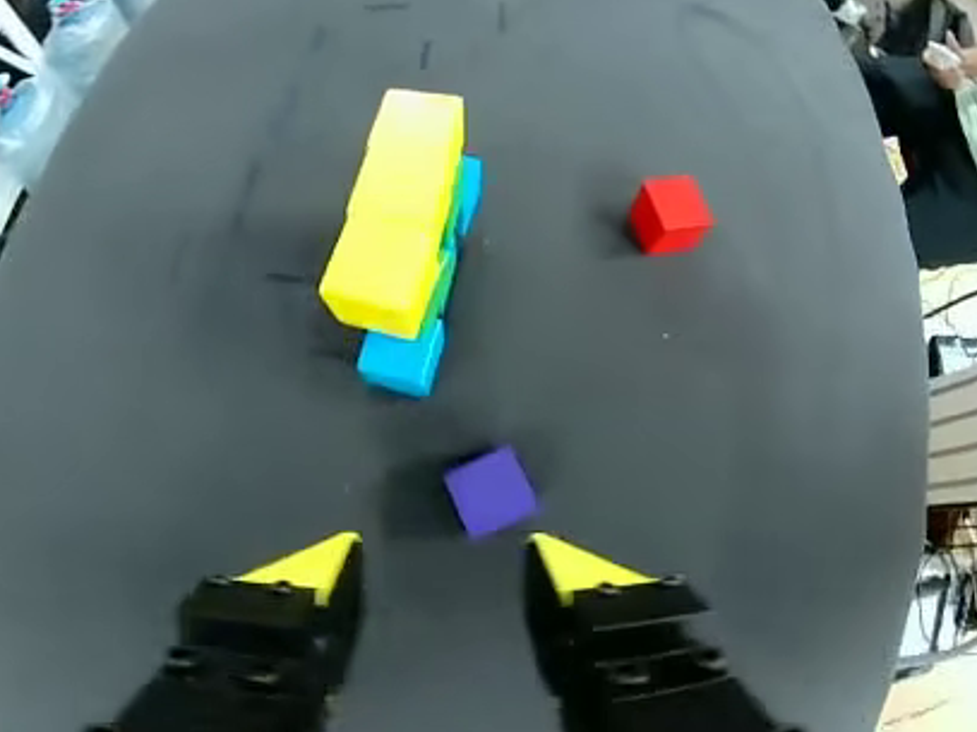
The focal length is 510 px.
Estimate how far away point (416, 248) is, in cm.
16.1
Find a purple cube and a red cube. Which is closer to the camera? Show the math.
Purple cube: pixel (493, 495), depth ≈ 19.7 cm
Red cube: pixel (668, 219), depth ≈ 22.7 cm
Compare the depths: 19.7 < 22.7
Closer to the camera: purple cube
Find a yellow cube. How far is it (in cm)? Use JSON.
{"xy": [385, 265], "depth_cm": 16.0}
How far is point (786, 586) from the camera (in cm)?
20.1
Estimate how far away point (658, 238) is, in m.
0.24
